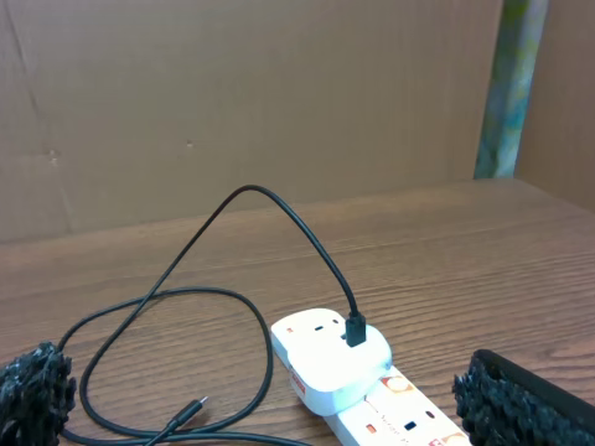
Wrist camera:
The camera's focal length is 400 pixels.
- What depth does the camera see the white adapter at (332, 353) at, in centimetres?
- 27.6 cm
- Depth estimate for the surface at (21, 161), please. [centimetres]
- 53.9 cm
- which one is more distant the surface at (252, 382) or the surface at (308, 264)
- The surface at (308, 264)
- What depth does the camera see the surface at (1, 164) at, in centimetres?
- 53.3 cm
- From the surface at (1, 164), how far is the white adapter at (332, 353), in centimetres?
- 53.6 cm
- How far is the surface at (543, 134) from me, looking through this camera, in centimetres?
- 67.2 cm
